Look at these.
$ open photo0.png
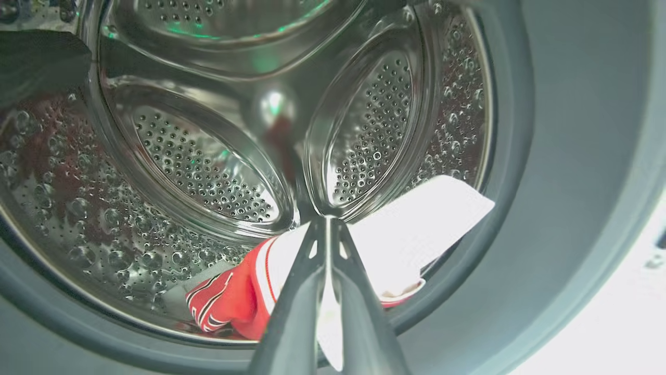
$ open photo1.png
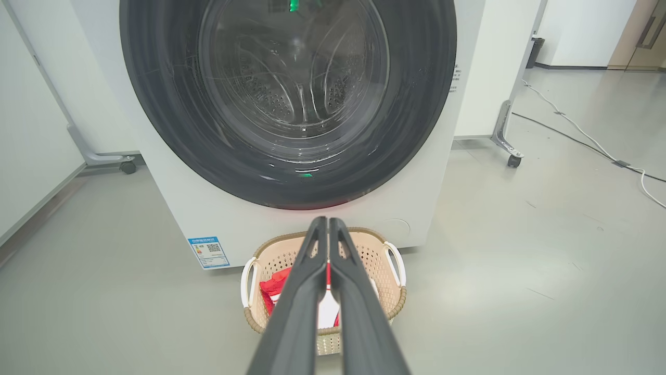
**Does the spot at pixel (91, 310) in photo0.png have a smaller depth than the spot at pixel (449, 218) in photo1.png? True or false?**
True

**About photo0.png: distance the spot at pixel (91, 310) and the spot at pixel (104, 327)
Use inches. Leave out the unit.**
0.7

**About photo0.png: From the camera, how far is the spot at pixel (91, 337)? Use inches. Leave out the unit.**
6.8

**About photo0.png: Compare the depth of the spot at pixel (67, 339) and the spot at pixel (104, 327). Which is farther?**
spot at pixel (104, 327)

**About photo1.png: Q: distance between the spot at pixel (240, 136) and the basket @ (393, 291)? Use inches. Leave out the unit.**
15.8

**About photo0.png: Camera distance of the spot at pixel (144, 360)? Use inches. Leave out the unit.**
7.2

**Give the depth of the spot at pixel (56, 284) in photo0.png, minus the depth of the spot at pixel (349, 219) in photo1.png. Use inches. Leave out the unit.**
-15.7

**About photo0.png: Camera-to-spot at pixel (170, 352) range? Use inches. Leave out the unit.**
7.5

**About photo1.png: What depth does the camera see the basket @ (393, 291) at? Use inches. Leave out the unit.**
18.9

